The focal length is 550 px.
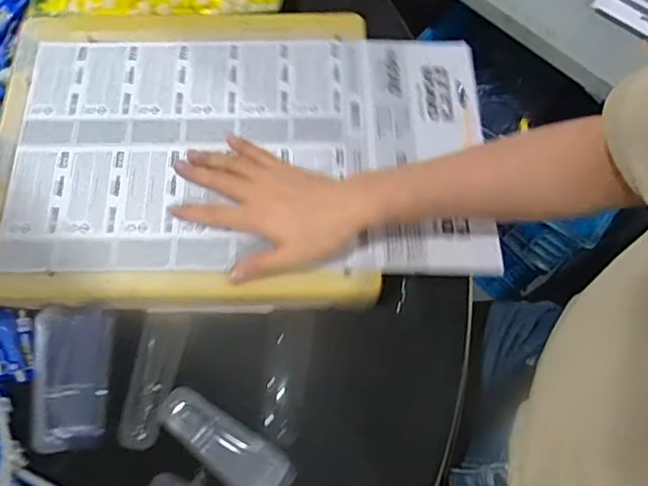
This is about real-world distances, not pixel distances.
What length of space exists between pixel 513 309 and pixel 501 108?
450 millimetres

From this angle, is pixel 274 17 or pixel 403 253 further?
pixel 274 17

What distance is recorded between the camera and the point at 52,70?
516 millimetres

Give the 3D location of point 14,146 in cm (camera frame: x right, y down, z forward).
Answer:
(-28.1, -8.7, 48.2)

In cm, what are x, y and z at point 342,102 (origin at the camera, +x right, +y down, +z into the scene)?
(1.7, -13.3, 51.3)

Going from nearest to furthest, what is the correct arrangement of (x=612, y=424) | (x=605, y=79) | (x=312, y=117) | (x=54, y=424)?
1. (x=612, y=424)
2. (x=54, y=424)
3. (x=312, y=117)
4. (x=605, y=79)

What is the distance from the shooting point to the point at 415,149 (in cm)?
50.5

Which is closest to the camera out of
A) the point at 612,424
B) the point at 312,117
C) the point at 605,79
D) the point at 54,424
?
the point at 612,424

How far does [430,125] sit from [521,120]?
44.6 centimetres

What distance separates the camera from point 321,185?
17.29 inches

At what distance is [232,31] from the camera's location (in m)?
0.546

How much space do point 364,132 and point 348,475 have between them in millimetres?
291

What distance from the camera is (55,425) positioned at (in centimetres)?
42.6

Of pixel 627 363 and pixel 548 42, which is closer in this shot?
pixel 627 363

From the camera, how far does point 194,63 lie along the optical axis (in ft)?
1.731

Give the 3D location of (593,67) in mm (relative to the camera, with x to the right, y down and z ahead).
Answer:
(276, -181, 576)

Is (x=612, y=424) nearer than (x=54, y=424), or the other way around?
(x=612, y=424)

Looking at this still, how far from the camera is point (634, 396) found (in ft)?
0.850

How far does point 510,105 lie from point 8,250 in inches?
29.81

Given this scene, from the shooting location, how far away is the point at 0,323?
0.448 m

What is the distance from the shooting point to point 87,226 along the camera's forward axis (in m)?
0.461

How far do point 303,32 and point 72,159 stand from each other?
25.4 centimetres

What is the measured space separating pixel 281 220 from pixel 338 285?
0.072m
